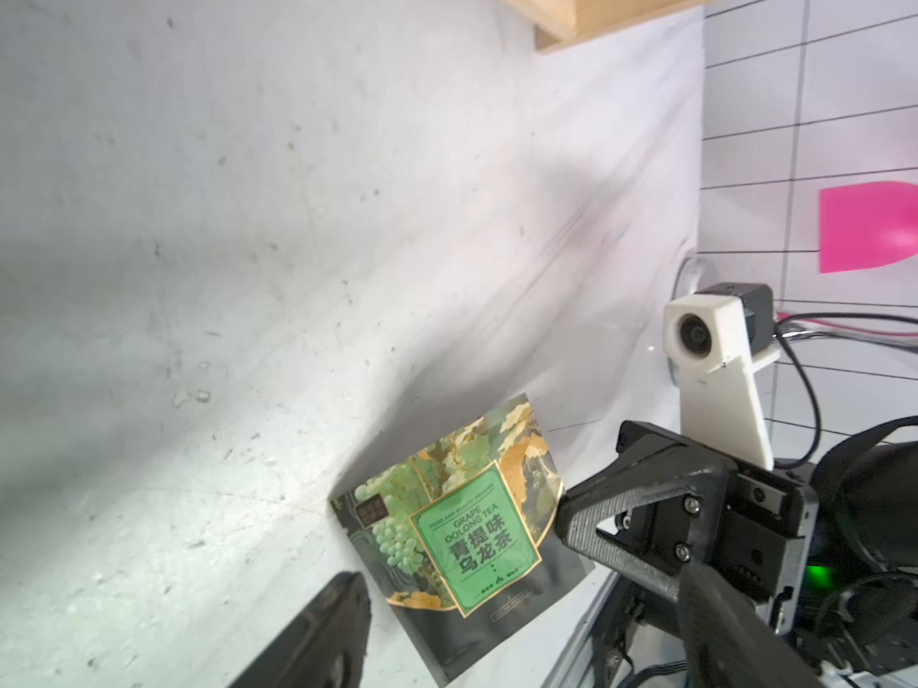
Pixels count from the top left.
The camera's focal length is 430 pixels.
Would the Grape Oolong packet remain out ahead of the end effector after it moves 10 centimeters forward? (Y/N) N
What's the lateral misalignment of the Grape Oolong packet relative to the jaws in centimetres? left by 2 centimeters
